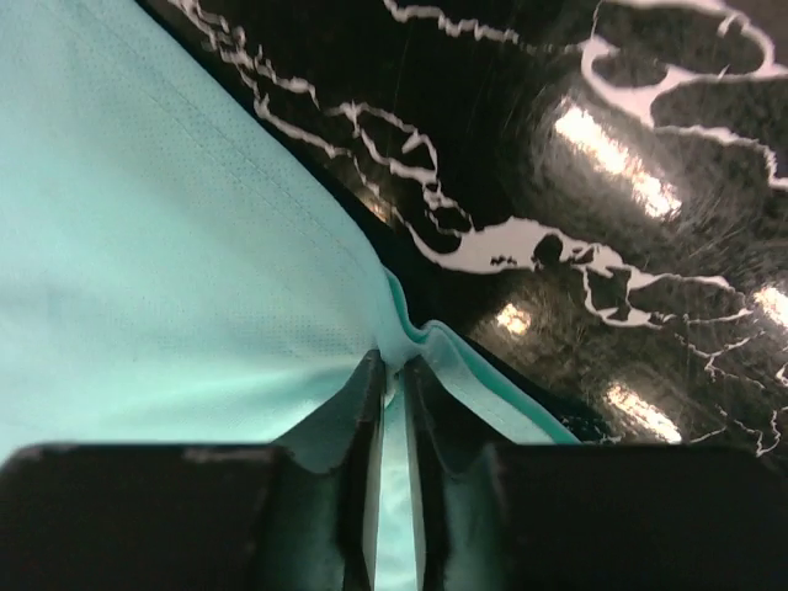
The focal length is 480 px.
Input: distance from fingertips to the teal t-shirt seen at [148, 246]?
Output: 7.9cm
